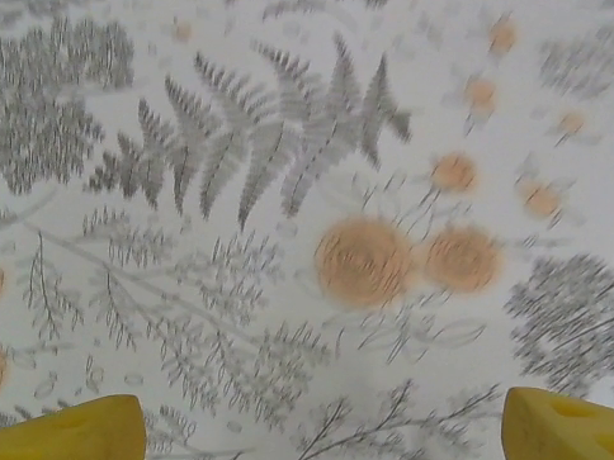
What's the as-the-crow-flies distance from the spot at pixel column 130, row 382 to the spot at pixel column 260, row 426?
(A) 1.0 cm
(B) 3.2 cm
(C) 1.8 cm
(D) 5.9 cm
D
So how far away from us is the spot at pixel column 130, row 382 in this picture?
(A) 20.5 cm
(B) 10.8 cm
A
Determine whether the spot at pixel column 51, row 160 is positioned at a distance of less than 20 cm from the camera.
(A) Yes
(B) No
B
Give me the depth of the spot at pixel column 260, row 426.
(A) 41.8 cm
(B) 19.3 cm
B
Compute the norm of the vector from the spot at pixel column 51, row 160 to the spot at pixel column 267, row 363.
(A) 9.1 cm
(B) 15.1 cm
(C) 24.8 cm
(D) 40.9 cm
B
